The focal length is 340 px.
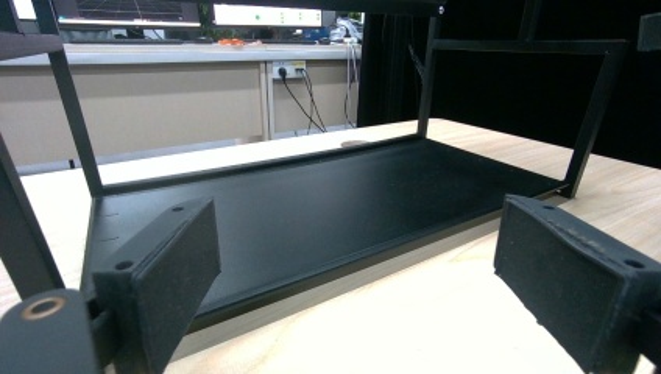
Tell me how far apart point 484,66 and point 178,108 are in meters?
1.144

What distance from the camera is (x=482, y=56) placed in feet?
3.652

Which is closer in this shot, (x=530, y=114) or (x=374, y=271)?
(x=374, y=271)

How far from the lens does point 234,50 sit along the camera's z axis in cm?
135.3

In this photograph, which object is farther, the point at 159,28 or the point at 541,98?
the point at 159,28

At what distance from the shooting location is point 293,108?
1.597 m

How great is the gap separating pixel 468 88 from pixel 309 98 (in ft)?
2.396

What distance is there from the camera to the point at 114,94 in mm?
1235

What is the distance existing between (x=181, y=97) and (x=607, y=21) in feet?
4.512

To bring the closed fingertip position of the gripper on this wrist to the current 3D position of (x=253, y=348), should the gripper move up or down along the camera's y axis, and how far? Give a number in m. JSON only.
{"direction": "down", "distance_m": 0.072}

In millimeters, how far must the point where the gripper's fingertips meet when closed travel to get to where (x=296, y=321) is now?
100

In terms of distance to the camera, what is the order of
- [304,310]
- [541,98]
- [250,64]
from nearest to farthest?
1. [304,310]
2. [541,98]
3. [250,64]

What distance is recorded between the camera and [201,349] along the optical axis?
0.165m

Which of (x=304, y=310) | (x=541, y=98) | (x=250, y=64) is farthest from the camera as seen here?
(x=250, y=64)

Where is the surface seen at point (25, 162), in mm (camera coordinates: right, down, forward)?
(-1048, -85, 1158)

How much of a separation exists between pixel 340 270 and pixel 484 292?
9.1cm

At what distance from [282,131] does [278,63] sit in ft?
1.018

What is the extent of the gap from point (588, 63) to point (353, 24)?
119.0 centimetres

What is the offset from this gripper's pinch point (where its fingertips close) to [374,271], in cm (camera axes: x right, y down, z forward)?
(2.0, 4.9, 11.4)

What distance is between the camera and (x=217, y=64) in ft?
4.476

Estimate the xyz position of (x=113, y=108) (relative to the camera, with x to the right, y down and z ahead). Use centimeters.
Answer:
(-80.5, -29.4, 124.7)

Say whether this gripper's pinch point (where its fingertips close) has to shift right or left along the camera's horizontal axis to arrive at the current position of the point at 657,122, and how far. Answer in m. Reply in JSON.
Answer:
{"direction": "right", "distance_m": 0.768}

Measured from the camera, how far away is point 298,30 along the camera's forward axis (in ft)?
5.670

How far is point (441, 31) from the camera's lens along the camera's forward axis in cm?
121.4

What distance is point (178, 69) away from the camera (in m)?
1.303

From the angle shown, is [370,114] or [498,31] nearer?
[498,31]

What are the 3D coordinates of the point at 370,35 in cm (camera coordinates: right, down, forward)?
(16.0, -60.8, 134.5)
